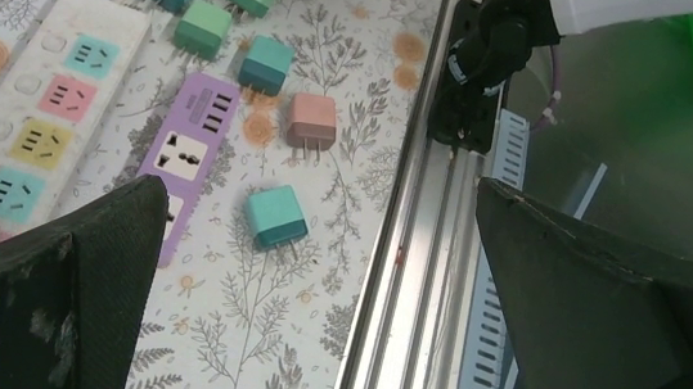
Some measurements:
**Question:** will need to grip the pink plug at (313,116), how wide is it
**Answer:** 0.043 m

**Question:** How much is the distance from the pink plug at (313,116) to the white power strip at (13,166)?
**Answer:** 0.239 m

